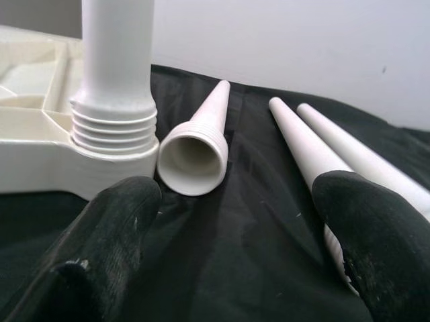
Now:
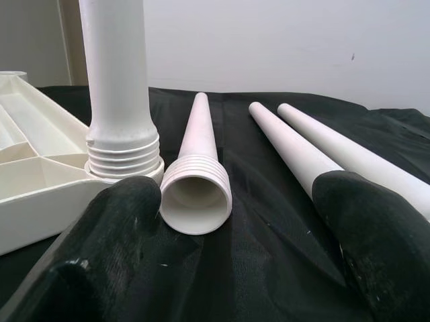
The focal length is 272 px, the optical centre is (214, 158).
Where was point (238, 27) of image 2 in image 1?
[274, 21]
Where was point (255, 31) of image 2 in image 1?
[290, 28]
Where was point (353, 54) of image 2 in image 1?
[386, 66]
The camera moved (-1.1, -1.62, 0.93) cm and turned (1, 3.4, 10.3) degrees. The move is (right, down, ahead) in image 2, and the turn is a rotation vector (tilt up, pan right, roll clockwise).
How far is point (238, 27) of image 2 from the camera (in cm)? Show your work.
Same point in image 1: (274, 21)
Lens distortion: small
Corrected for the turn = (274, 21) rotated by (-1, -3.4, -10.3) degrees = (232, 21)
Shift in x = 232 - 238 = -6 px, too small to triangulate
Depth ≈ 53.7 cm
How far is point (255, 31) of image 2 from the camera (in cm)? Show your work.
Same point in image 1: (290, 28)
Lens distortion: small
Corrected for the turn = (290, 28) rotated by (-1, -3.4, -10.3) degrees = (249, 25)
Shift in x = 249 - 255 = -6 px, too small to triangulate
Depth ≈ 54.2 cm
